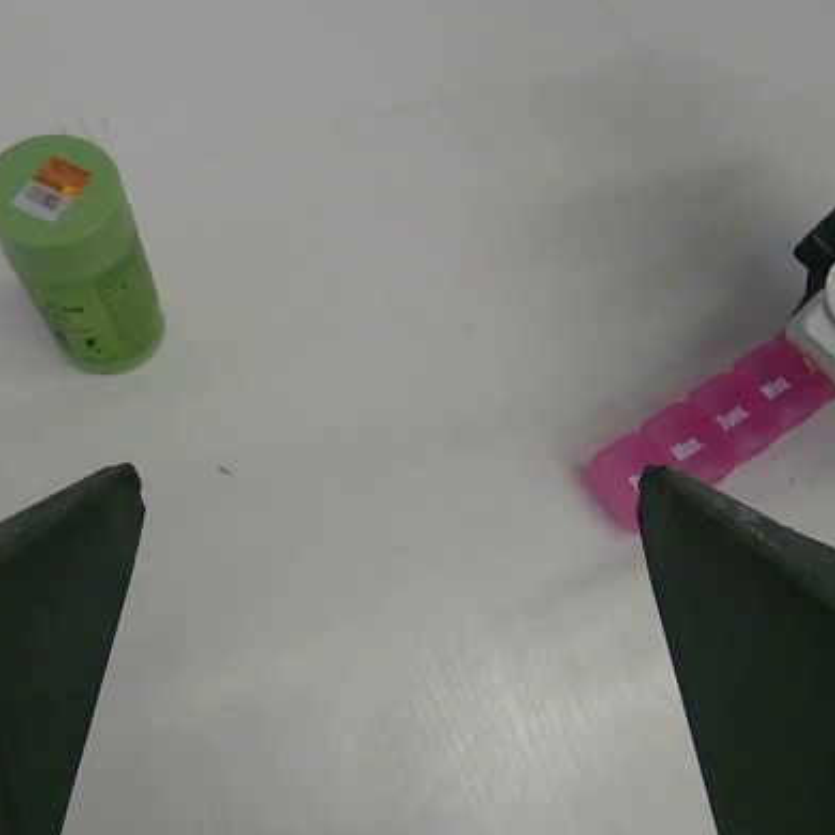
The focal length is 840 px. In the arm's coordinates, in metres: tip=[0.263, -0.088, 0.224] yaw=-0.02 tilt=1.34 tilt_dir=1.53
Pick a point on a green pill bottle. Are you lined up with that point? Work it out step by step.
Green pill bottle: pixel (56, 208)
Where the gripper would land if it went straight down: (346, 659)
Gap right in the image: about -0.109 m
Gap up in the image: about 0.134 m
Image right, in the arm's axes = (cos(yaw), sin(yaw)) = (cos(-0.02), sin(-0.02)) = (1.000, -0.020)
Image up, in the arm's axes = (-sin(yaw), cos(yaw)) = (0.020, 1.000)
Move = gap right * image right + gap up * image up = -0.109 * (1.000, -0.020) + 0.134 * (0.020, 1.000) = (-0.106, 0.136) m
Target = tip + move = (0.263, -0.088) + (-0.106, 0.136) = (0.157, 0.048) m
Distance to move = sqrt((-0.106)^2 + 0.136^2) = 0.172 m
Lined up (within 0.02 m)? 0.172 >= 0.02, so no
